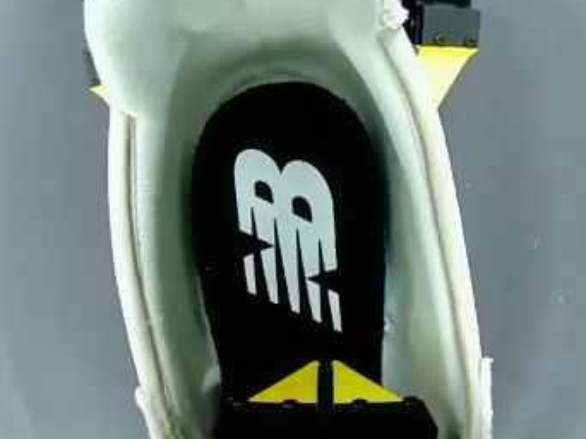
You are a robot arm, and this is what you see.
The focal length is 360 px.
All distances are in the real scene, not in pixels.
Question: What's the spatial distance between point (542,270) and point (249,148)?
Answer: 14 cm

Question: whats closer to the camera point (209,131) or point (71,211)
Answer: Point (209,131)

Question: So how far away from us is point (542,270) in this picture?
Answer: 14 cm

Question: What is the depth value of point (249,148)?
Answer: 10 cm

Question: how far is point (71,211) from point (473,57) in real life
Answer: 21 cm

